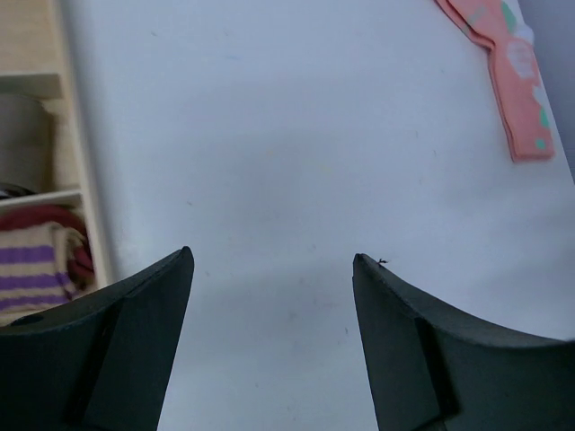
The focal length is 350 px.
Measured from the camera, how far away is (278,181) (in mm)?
404

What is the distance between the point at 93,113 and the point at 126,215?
0.108 metres

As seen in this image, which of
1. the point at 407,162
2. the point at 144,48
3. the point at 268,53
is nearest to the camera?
the point at 144,48

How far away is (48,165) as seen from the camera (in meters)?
0.328

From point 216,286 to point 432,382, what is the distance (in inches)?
12.40

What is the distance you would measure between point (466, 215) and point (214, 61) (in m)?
0.386

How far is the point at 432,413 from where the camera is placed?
0.070 metres

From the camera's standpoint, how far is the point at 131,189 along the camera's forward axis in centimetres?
35.2

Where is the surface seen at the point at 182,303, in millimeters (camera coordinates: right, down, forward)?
(-40, 33, 136)

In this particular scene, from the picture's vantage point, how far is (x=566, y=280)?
529 millimetres

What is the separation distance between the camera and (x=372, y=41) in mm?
477

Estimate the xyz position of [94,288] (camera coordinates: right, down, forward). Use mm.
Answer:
(-165, 61, 301)

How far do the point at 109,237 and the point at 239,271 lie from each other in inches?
5.21

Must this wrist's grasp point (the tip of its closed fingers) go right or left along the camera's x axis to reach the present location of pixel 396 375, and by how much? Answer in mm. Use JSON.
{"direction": "right", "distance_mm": 35}

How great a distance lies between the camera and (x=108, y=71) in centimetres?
36.1

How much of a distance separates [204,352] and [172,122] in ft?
0.793

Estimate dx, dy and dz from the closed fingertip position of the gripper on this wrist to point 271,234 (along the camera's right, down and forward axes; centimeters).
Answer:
(-1.0, 0.1, 24.3)

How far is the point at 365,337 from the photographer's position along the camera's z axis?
4.96 inches

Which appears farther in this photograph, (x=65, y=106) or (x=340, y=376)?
(x=340, y=376)

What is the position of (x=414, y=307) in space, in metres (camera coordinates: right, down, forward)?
(0.032, 0.023, 0.088)

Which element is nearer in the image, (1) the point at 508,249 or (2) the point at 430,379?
(2) the point at 430,379

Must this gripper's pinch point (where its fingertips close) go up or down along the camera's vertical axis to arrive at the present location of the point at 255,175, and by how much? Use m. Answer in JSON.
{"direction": "up", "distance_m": 0.065}

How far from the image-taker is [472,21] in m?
0.528

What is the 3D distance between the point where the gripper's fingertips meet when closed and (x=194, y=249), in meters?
0.232

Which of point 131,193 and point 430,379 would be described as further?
point 131,193

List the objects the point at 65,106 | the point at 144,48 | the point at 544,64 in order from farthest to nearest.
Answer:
the point at 544,64, the point at 144,48, the point at 65,106

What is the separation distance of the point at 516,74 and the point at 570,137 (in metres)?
0.162
